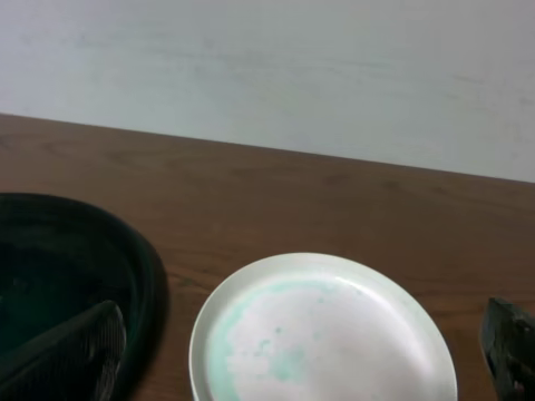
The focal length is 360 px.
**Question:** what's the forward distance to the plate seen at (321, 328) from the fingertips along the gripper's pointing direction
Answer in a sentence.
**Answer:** Along where the gripper points, the separation between its tips and the plate seen at (321, 328) is 14.9 cm.

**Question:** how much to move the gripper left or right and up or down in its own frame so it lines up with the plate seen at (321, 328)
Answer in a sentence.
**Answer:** Aligning the claw with the plate seen at (321, 328) in the tool frame takes 2.0 cm to the right and 14.4 cm down.

